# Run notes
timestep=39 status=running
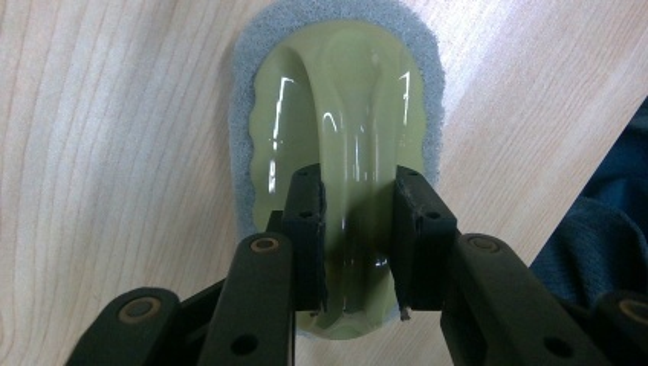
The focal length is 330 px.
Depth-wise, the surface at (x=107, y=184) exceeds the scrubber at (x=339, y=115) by 5.0 cm.
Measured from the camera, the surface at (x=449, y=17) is 13.5 cm away.
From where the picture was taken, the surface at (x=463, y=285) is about 6.7 cm away.
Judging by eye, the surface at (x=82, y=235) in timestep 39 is 14.7 cm from the camera.
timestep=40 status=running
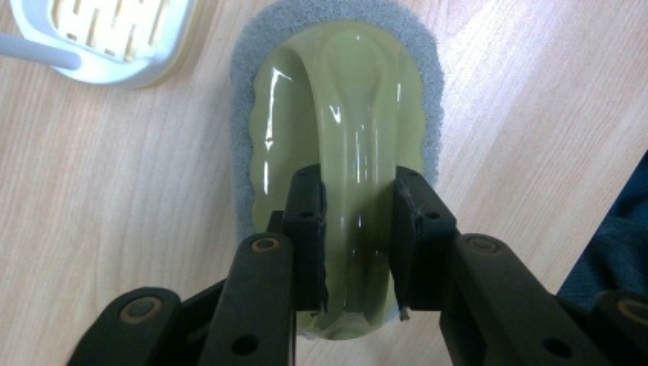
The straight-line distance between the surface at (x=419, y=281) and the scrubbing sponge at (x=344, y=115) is 4.8 cm.
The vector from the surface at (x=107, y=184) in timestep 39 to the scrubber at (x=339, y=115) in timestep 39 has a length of 11.1 cm.
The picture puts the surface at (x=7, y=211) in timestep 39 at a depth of 14.1 cm.
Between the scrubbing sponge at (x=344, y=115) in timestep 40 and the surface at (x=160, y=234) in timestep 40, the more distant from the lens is the surface at (x=160, y=234) in timestep 40.
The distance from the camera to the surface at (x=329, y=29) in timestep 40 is 9.7 cm.
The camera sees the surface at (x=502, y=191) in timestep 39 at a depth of 15.7 cm.
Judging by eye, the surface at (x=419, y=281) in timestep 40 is 8.0 cm from the camera.
